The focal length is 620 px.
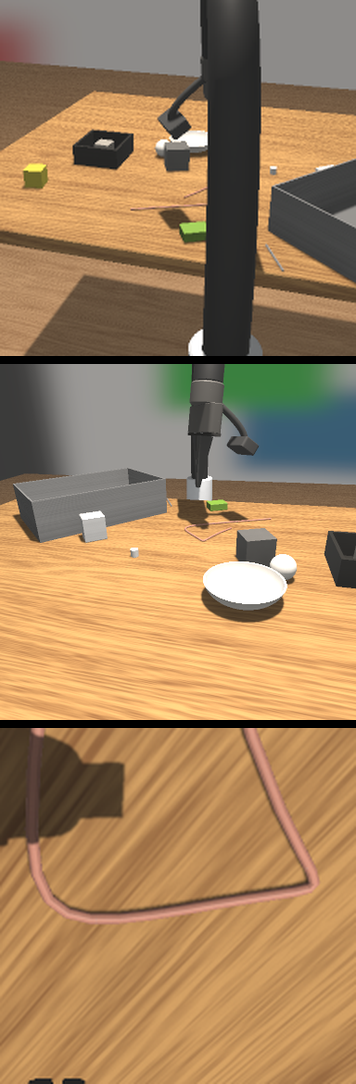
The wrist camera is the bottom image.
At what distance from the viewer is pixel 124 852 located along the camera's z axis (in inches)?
7.34

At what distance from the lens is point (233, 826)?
0.19 meters

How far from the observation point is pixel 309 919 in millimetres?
213

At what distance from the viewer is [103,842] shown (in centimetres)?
18.3
